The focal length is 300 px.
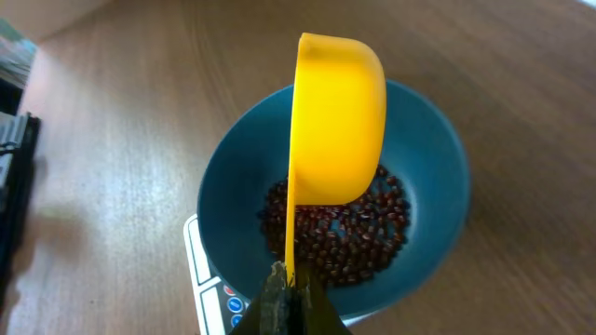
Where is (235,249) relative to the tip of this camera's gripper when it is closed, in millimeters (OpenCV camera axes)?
(-42, 23, 117)

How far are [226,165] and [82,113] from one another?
0.435 metres

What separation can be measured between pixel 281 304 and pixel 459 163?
0.485ft

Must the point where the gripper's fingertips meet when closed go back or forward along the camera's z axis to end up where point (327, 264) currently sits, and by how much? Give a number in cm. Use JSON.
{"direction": "forward", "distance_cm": 12.6}

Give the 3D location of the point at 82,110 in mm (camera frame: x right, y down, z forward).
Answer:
(-377, -101, 530)

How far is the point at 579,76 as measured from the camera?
28.5cm

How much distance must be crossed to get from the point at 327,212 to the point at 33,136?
565mm

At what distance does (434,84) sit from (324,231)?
213mm

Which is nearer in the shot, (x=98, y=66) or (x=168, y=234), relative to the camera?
(x=168, y=234)

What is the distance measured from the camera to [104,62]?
0.600 meters

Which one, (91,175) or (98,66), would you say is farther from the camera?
(98,66)

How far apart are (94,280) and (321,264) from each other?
0.269 m

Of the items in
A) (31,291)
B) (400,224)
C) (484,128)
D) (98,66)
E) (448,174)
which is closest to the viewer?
(448,174)

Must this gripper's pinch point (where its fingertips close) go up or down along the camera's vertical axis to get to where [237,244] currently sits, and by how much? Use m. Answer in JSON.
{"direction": "down", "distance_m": 0.021}

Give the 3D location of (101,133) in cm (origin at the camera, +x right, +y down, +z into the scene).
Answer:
(-30.5, -5.3, 47.4)

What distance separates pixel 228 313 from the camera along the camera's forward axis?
9.82 inches

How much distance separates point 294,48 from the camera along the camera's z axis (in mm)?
437

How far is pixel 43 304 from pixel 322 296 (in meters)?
0.409

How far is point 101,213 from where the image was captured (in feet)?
1.249

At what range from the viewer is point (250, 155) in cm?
25.5

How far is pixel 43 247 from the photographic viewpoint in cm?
38.0

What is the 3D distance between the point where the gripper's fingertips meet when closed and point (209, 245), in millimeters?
113

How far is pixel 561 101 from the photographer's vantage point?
277 millimetres

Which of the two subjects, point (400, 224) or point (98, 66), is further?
point (98, 66)

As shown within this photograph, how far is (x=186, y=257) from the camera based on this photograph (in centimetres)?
31.0

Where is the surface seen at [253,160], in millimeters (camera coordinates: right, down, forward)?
(-35, -6, 258)

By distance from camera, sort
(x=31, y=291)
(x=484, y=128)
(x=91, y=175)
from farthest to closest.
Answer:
(x=91, y=175) → (x=31, y=291) → (x=484, y=128)
